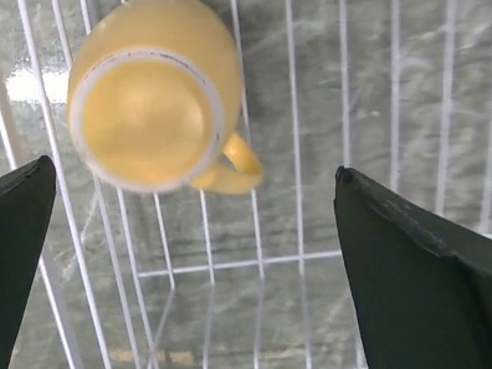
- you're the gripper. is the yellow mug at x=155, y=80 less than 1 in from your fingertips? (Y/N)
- N
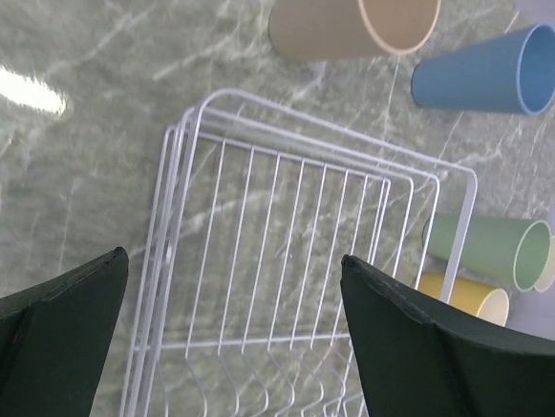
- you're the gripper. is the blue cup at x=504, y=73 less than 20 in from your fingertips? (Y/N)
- Y
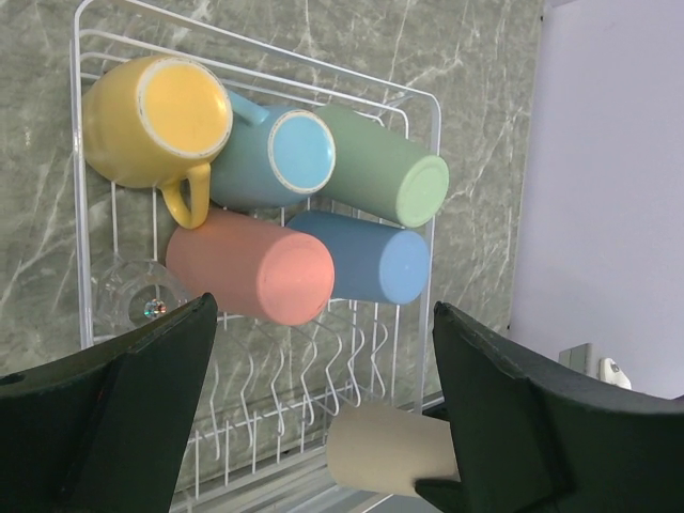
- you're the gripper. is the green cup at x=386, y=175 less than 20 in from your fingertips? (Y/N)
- Y
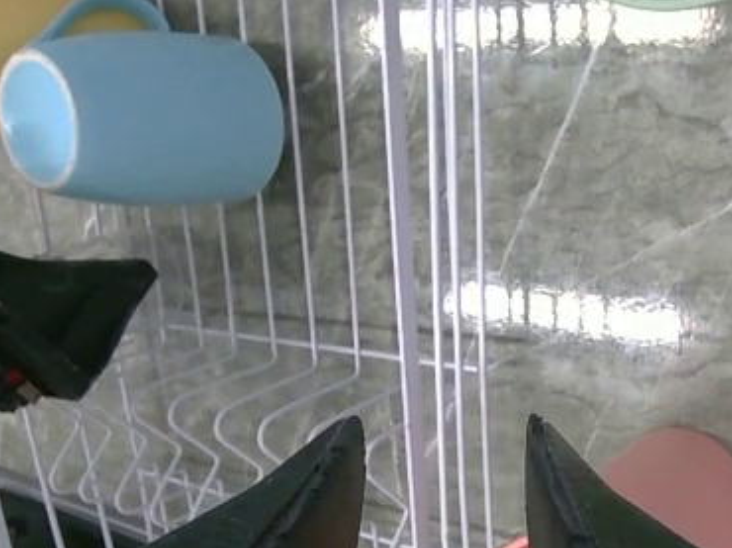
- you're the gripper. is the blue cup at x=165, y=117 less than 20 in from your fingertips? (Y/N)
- Y
